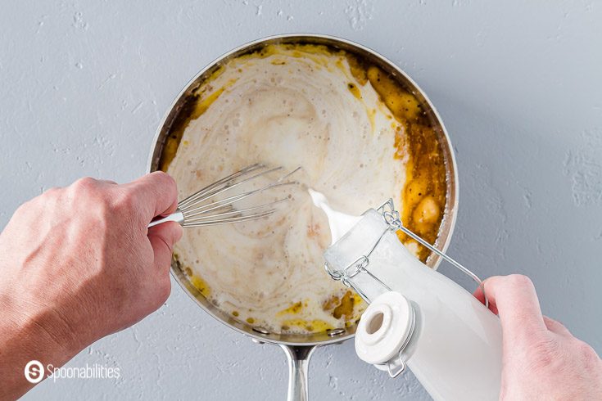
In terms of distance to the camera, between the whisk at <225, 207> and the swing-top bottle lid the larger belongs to the whisk.
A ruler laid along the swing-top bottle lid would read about 37 millimeters.
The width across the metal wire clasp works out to 52 millimeters.
